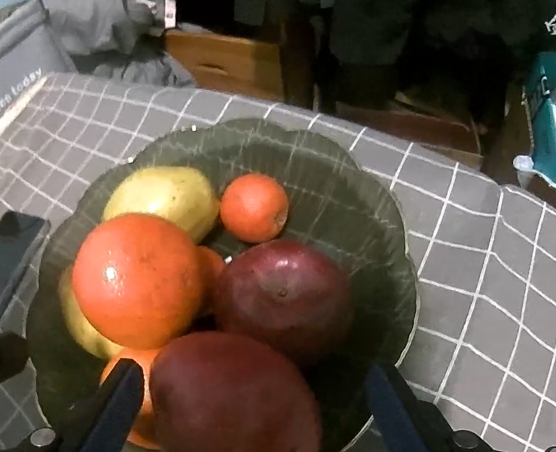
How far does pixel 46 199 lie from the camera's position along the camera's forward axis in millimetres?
313

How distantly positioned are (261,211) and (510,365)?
0.184 meters

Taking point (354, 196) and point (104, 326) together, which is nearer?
point (104, 326)

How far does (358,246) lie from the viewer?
225mm

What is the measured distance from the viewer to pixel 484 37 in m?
0.392

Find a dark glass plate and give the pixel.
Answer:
(377, 223)

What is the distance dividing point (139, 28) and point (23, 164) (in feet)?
1.566

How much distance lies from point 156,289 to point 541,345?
0.236 metres

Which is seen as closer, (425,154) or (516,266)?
(516,266)

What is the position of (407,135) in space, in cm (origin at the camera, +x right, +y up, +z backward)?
(24.7, 17.8, -64.6)

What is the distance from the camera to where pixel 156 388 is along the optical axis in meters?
0.114

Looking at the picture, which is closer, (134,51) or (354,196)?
(354,196)

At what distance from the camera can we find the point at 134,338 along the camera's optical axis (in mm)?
151

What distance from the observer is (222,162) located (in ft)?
0.938

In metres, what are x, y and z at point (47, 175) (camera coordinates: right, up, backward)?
(-0.245, 0.062, -0.328)

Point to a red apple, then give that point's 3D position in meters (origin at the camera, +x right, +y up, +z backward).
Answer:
[284,299], at (0.003, -0.033, -0.162)

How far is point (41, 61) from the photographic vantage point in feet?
1.347

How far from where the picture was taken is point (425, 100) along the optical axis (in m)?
0.696

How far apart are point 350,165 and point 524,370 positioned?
6.95 inches
